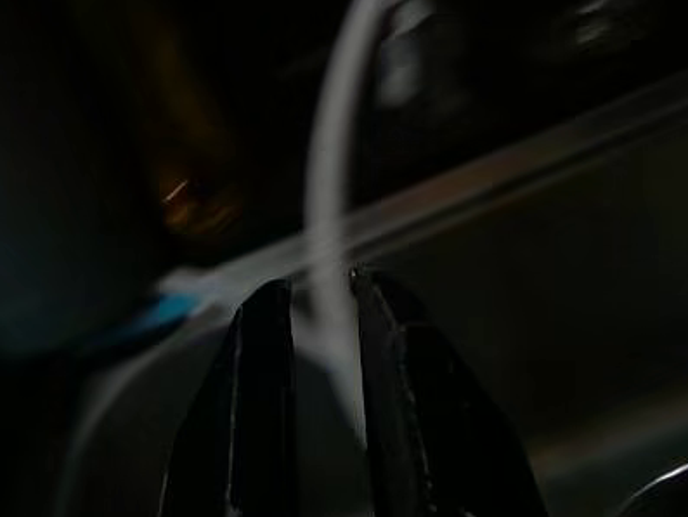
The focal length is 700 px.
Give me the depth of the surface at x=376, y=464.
Roughly 76 millimeters from the viewpoint.
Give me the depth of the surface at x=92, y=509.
Roughly 346 millimeters from the viewpoint.
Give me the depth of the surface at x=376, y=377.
Roughly 84 millimeters from the viewpoint.
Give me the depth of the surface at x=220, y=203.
Roughly 423 millimeters from the viewpoint.
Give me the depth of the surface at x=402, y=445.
Roughly 73 millimeters from the viewpoint.
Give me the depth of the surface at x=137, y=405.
Roughly 376 millimeters from the viewpoint.
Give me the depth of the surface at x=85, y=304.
Around 349 millimeters.
